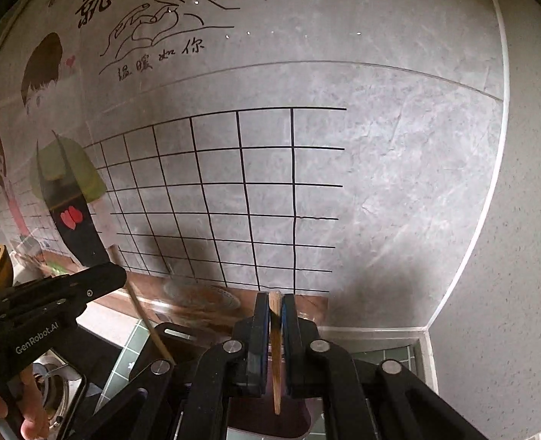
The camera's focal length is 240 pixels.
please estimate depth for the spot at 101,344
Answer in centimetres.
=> Close to 30.1 centimetres.
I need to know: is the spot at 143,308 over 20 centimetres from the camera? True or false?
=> true
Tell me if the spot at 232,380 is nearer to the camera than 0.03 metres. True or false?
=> false
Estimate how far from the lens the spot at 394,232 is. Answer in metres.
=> I'd estimate 0.188 metres.
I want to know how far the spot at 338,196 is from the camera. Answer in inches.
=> Roughly 7.2 inches from the viewpoint.
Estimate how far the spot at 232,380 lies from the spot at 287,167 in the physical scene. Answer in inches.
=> About 6.0 inches apart.
